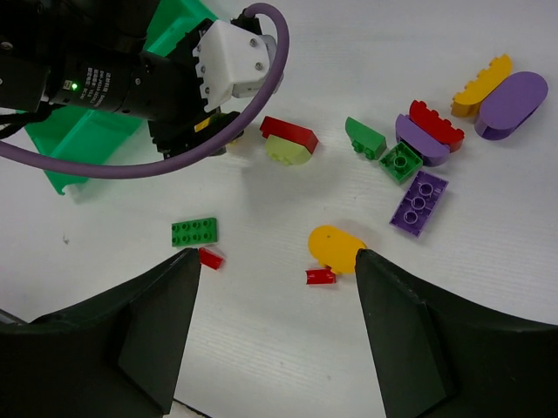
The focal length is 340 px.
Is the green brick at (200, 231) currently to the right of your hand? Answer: No
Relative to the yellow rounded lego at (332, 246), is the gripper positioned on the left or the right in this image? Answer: Left
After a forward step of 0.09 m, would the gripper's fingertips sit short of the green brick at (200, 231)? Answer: Yes
